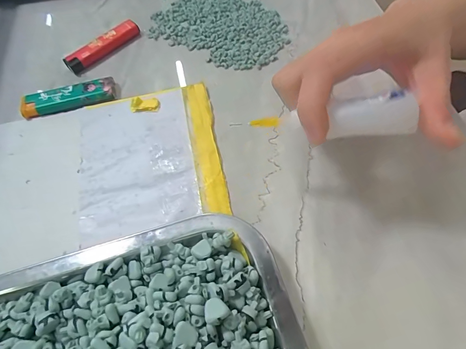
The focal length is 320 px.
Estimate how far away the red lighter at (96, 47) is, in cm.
32.0
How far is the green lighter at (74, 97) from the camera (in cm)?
28.8
